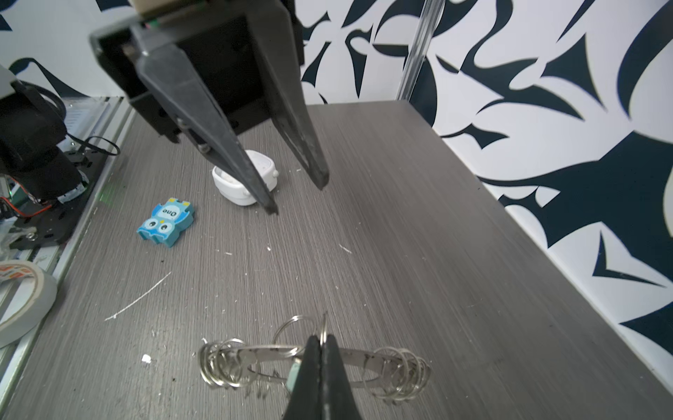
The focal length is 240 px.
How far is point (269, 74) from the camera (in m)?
0.114
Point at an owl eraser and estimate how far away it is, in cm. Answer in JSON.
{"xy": [171, 219], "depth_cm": 34.8}
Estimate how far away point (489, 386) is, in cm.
26.9
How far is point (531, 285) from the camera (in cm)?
35.4
